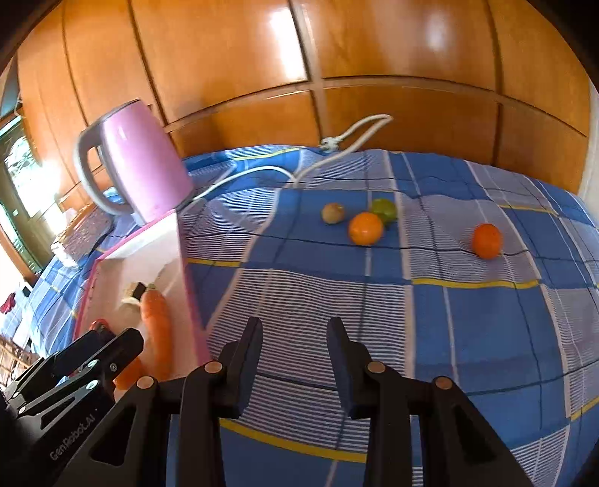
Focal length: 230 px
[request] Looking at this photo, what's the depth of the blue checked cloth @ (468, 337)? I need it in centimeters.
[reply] 14.1 cm
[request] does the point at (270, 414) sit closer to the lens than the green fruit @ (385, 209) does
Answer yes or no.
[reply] yes
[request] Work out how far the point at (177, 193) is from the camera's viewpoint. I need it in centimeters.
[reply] 37.8 cm
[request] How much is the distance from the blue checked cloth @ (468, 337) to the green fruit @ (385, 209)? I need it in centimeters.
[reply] 16.4 cm
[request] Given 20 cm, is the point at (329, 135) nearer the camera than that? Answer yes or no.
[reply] no
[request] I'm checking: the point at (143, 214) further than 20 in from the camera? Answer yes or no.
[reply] no
